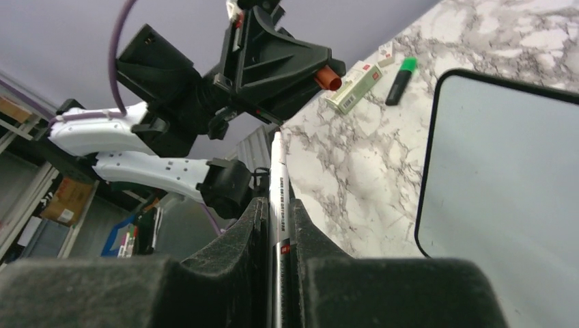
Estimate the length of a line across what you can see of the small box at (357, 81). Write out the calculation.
Real size ≈ 11.4 cm
Opposite edges: (334, 107), (373, 64)
Size in pixels = sqrt((373 - 334)^2 + (107 - 64)^2) = 58 px
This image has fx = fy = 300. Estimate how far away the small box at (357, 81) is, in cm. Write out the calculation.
Distance = focal length * real size / size in pixels = 300 * 11.4 / 58 = 59.0 cm
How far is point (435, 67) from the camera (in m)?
0.523
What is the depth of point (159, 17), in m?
0.587
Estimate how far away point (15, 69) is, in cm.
58.6
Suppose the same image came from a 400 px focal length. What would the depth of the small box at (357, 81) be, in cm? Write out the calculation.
Distance = focal length * real size / size in pixels = 400 * 11.4 / 58 = 78.6 cm
